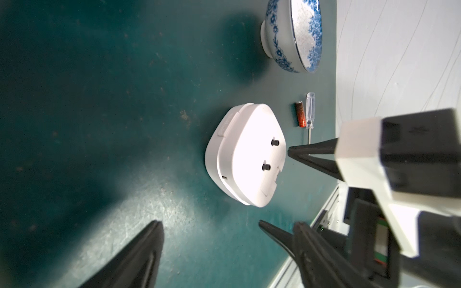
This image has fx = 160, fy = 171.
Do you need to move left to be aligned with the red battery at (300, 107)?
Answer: No.
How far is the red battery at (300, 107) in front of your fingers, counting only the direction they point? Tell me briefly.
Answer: 24.0 cm in the pointing direction.
